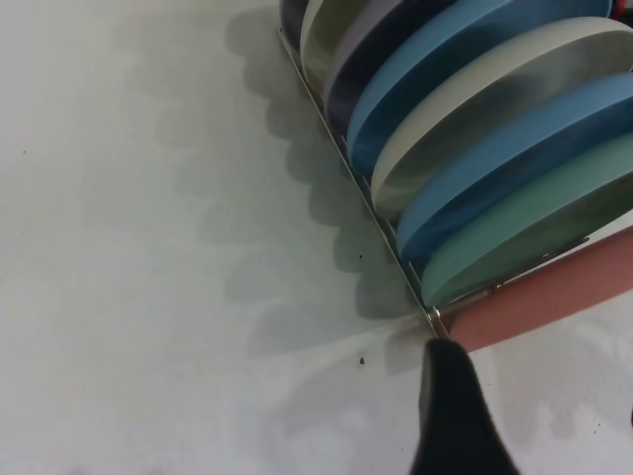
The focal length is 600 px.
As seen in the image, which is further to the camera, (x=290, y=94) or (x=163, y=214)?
(x=290, y=94)

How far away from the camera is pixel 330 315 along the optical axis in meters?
0.408

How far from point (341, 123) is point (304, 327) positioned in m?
0.142

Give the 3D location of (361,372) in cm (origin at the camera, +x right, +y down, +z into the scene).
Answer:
(2.5, 8.5, 40.2)

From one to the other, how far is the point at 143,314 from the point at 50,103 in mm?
141

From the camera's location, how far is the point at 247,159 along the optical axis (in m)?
0.428

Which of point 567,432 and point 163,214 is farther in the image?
point 567,432

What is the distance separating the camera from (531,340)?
49.9 centimetres

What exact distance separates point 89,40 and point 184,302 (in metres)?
0.188

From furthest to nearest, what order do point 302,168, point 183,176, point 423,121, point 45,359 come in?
1. point 302,168
2. point 183,176
3. point 423,121
4. point 45,359

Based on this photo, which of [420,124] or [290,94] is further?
[290,94]

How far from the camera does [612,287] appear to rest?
1.055ft

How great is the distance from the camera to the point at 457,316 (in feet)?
1.300

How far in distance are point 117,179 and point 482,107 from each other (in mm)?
218

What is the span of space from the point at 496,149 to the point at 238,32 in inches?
9.86

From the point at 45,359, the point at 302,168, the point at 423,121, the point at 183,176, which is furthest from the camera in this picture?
the point at 302,168

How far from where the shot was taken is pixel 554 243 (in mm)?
345

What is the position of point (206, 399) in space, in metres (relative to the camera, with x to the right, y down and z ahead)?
(-0.066, 0.087, 0.341)

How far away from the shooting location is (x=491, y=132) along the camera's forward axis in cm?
31.9

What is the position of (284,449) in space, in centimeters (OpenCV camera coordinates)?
(-2.3, 11.9, 35.2)

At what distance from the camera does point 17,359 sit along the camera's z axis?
0.987ft

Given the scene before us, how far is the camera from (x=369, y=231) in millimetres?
459

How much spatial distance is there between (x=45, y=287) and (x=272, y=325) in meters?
0.132
